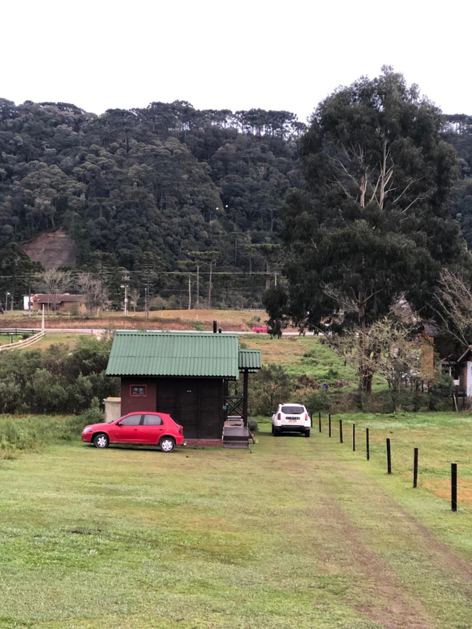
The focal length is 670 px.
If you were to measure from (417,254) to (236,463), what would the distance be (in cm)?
2262

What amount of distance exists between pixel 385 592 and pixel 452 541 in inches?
121

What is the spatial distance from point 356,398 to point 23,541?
3092cm

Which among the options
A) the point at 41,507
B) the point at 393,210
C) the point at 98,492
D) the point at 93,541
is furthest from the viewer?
the point at 393,210

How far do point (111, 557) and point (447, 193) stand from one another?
37.9 metres

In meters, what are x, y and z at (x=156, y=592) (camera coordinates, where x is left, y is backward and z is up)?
(0.81, -6.91, -2.85)

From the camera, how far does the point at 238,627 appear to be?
611 cm

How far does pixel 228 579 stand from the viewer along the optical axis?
7.62 m

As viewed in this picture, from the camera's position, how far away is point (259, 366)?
2683 centimetres

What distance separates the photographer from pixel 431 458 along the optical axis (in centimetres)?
2009

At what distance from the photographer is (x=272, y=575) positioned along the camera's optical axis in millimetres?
7930

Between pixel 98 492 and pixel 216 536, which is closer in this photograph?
pixel 216 536

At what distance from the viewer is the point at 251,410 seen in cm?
3634

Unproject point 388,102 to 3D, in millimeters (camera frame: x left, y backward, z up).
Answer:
(-9146, -40312, 12706)

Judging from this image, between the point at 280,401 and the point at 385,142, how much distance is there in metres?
17.2

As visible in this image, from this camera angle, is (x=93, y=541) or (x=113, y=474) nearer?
(x=93, y=541)

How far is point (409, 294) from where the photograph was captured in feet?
128

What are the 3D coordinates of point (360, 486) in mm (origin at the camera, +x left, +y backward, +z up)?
(-2800, -15148, -3868)

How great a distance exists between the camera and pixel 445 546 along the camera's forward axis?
32.7ft

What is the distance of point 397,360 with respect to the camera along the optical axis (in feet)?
123

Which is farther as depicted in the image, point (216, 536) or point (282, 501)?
point (282, 501)

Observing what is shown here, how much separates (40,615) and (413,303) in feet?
120

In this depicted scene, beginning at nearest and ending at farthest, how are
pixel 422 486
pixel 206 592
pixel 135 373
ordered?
pixel 206 592 < pixel 422 486 < pixel 135 373
